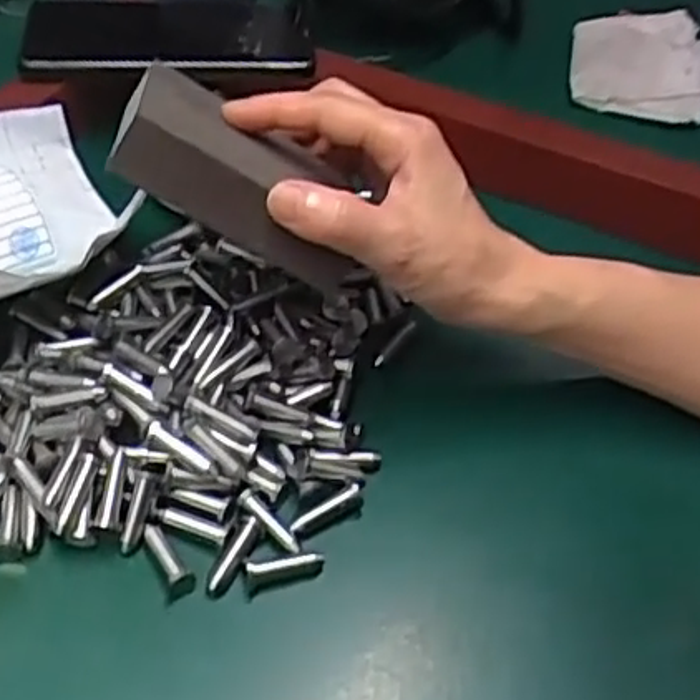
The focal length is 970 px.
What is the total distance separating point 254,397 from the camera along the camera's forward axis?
387mm

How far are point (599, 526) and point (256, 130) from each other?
205mm

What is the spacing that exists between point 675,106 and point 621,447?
242 millimetres

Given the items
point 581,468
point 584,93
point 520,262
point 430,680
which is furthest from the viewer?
point 584,93

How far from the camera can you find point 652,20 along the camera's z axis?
600 mm

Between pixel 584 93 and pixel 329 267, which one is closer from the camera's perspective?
pixel 329 267

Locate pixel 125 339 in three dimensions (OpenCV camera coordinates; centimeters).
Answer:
(-9.5, -0.4, 40.5)

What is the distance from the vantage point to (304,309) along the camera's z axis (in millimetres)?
425

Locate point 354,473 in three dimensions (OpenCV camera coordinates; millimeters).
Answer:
(1, 48, 382)

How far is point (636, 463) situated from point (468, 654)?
11.8cm

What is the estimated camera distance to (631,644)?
0.353 m

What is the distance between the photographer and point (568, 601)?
0.367 meters

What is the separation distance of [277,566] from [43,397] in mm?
116

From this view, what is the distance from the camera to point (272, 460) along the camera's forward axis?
0.384 m

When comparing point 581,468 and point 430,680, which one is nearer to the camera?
point 430,680

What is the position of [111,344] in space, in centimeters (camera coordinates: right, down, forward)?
(-10.0, -0.2, 40.4)

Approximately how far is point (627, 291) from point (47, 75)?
1.022 feet

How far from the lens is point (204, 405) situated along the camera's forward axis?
37.6 centimetres

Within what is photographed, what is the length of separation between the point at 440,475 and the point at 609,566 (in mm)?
71

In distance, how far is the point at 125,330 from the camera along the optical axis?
1.335 feet

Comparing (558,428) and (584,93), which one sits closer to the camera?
(558,428)

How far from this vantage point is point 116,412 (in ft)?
1.249

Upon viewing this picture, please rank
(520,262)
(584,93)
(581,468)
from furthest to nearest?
(584,93)
(581,468)
(520,262)
